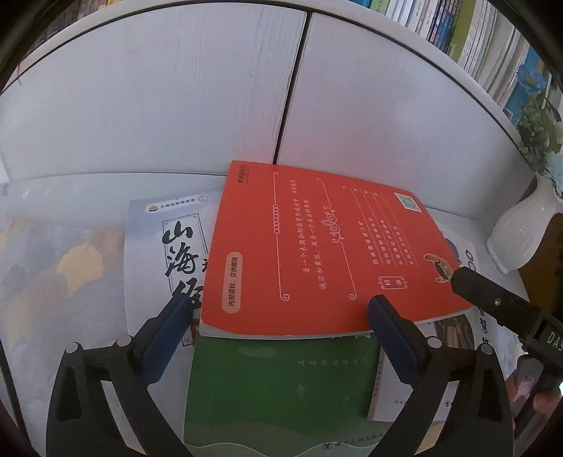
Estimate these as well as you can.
Tell me which of the point at (x=111, y=119) and the point at (x=345, y=292) sits nearer to the lens.

The point at (x=345, y=292)

Give the depth of the green book located at (x=282, y=387) relative to the camera. Measure in centimetres. A rough figure will do. If something is missing from the image, reply "N/A".

9 cm

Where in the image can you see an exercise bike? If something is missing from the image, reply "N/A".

N/A

Point to the red book. If something is missing from the image, reply "N/A".

(x=317, y=253)

From where this photo was taken, how far away is the point at (x=449, y=206) in centimetres? A rough figure will do.

26 cm

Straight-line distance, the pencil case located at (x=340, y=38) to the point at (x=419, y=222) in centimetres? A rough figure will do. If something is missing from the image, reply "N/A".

N/A

